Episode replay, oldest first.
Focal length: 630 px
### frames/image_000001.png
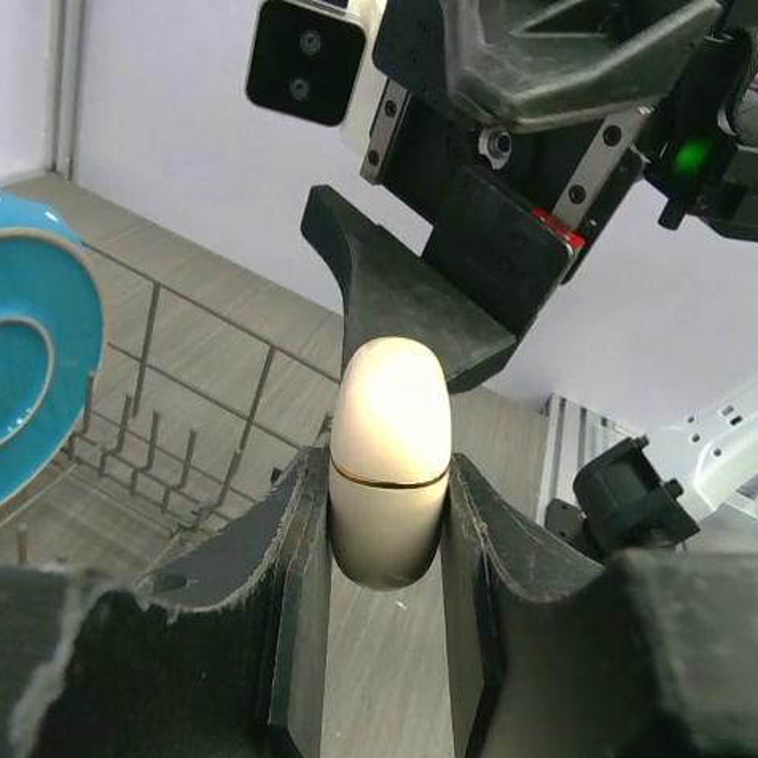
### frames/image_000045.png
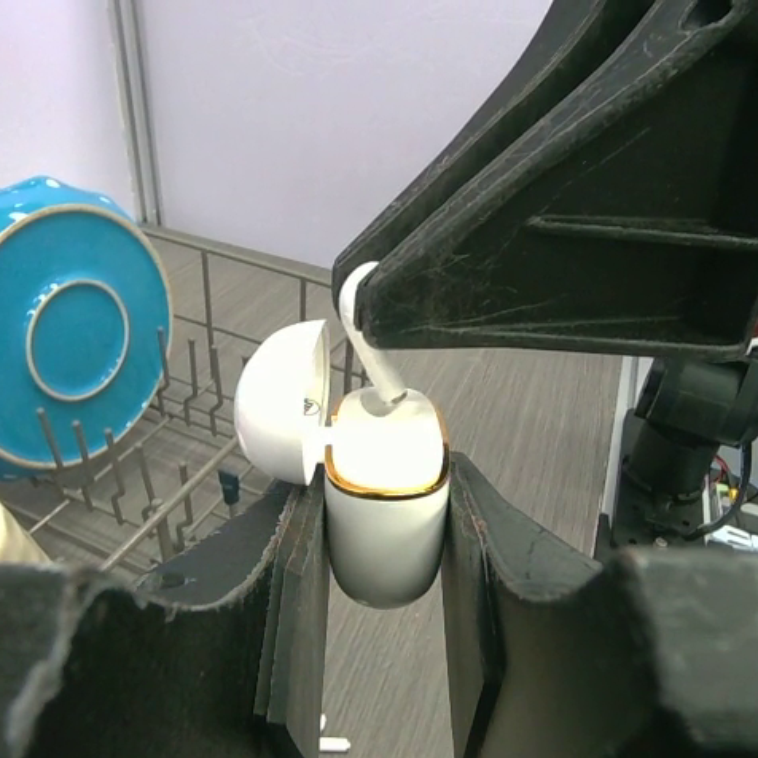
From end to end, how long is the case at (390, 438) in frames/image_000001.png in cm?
close to 4.9cm
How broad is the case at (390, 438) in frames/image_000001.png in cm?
It measures about 2.2cm.
